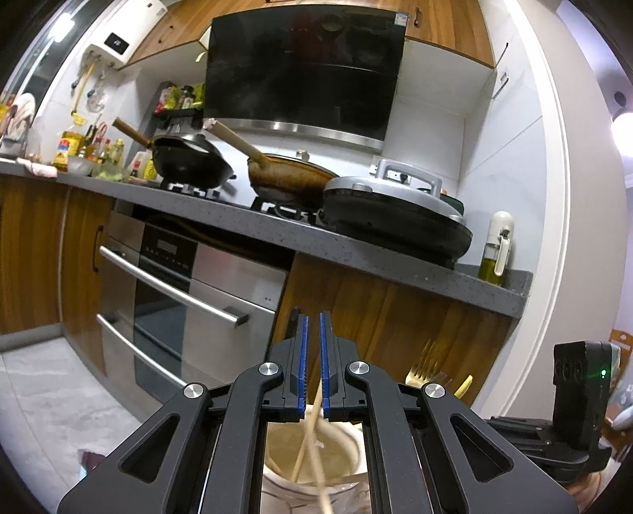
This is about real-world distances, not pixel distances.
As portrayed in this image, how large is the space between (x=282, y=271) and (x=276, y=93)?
851 mm

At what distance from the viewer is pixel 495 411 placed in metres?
0.274

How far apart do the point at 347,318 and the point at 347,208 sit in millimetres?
182

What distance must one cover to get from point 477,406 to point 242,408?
502 millimetres

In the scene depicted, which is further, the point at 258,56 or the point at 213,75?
the point at 213,75

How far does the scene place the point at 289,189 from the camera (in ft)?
2.047

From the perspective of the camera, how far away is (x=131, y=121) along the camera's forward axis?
0.979m

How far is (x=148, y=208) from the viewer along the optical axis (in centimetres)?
52.6

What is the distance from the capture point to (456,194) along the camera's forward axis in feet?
2.852

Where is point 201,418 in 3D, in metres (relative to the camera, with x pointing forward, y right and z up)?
(0.056, -0.035, -0.048)

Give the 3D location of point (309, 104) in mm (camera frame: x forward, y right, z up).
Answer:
(848, -28, 639)

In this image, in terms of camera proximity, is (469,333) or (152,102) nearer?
(469,333)

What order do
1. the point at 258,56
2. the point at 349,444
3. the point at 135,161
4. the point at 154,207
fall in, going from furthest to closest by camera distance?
1. the point at 135,161
2. the point at 258,56
3. the point at 154,207
4. the point at 349,444

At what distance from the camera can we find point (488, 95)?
56.9cm

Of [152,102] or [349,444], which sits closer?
[349,444]

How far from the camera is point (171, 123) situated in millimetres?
1059

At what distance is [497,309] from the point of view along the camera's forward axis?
13.04 inches

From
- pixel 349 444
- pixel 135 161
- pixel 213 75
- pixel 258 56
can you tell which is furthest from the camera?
pixel 135 161

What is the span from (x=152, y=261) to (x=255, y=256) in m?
0.270

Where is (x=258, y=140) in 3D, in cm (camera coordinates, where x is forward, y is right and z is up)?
(102.0, -27.2, 56.2)

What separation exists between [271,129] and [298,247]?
0.823 m

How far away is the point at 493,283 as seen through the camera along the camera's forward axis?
36.6cm

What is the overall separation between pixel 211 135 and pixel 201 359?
1.089 metres
